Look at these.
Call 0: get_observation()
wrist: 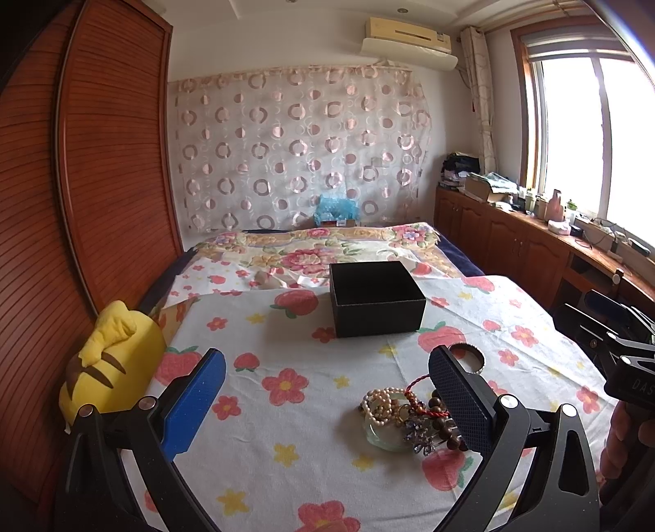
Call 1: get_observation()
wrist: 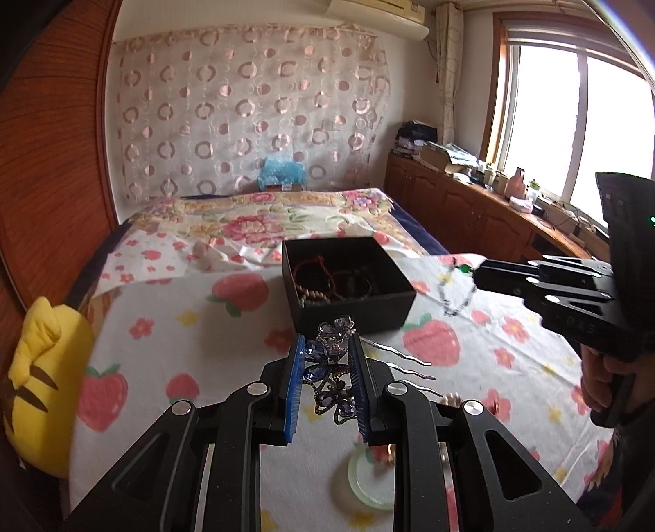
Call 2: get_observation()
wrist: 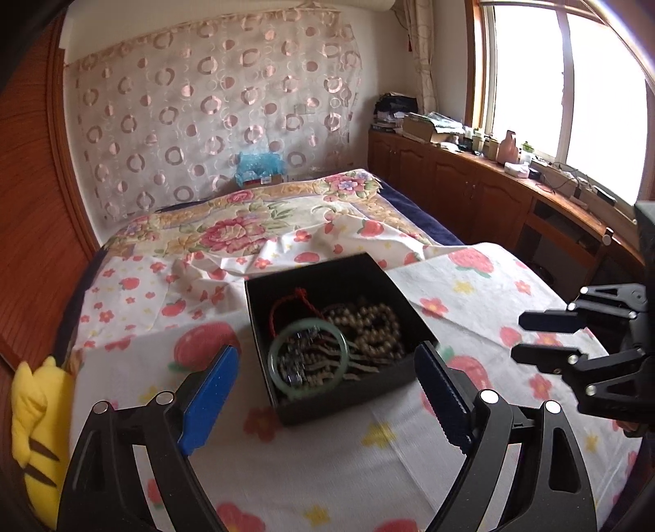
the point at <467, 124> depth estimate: 1.4 m
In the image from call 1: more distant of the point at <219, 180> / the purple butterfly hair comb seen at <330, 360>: The point at <219, 180>
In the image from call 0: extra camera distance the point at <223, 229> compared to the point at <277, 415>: 1.9 m
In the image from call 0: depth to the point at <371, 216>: 2.2 m
